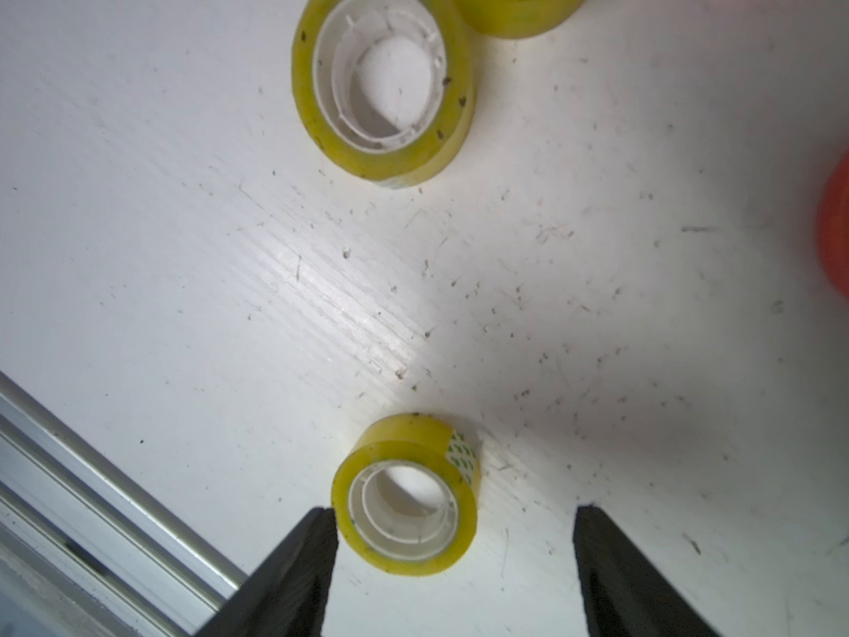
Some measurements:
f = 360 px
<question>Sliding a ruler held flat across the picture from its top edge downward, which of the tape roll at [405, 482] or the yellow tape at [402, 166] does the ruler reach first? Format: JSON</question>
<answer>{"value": "the yellow tape"}</answer>
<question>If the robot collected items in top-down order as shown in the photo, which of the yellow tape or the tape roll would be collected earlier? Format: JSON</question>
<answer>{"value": "the yellow tape"}</answer>
